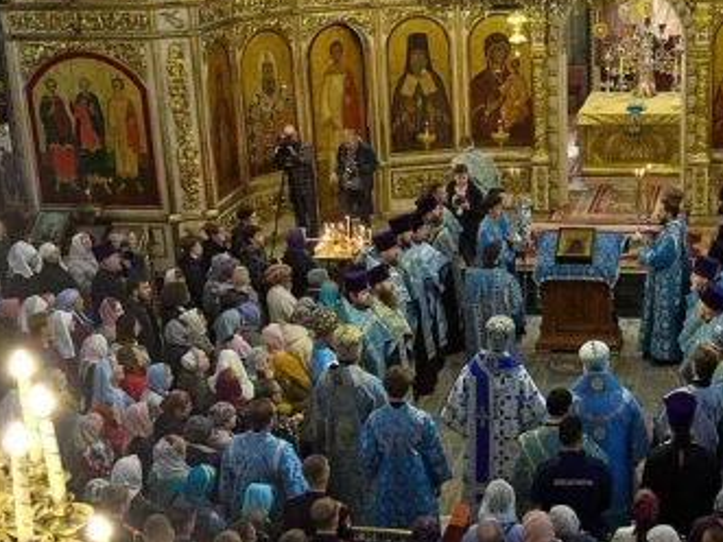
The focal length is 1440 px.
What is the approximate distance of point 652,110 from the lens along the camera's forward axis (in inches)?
753

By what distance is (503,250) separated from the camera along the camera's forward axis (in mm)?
14324

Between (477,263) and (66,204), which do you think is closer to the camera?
(477,263)

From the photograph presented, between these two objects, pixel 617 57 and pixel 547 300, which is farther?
pixel 617 57

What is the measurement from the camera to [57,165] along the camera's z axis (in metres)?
17.7

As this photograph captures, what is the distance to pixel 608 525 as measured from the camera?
980 cm

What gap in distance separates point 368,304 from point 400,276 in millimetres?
1510

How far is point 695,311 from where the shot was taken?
40.7ft

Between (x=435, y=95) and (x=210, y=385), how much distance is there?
33.2 feet

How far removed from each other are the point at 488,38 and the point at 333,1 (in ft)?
7.05

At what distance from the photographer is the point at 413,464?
9404 mm

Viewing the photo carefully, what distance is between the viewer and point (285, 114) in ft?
63.5

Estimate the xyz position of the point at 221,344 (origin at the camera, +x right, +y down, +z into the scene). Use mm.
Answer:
(-1160, 617, 12080)

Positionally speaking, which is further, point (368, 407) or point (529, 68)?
point (529, 68)

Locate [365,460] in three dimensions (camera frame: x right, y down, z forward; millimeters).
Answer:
(31, 1269, 9596)

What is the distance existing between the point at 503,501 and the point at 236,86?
11.3 meters

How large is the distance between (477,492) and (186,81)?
26.6 ft

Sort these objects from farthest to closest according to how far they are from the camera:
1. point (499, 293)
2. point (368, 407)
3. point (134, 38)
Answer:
point (134, 38) > point (499, 293) > point (368, 407)

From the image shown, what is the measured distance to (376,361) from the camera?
11.7 metres

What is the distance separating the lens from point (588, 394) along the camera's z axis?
31.9 feet

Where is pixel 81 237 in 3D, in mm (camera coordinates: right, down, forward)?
(-2662, -311, 13998)

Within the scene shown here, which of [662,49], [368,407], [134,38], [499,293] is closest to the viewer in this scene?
[368,407]

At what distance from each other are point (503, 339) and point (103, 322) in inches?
143
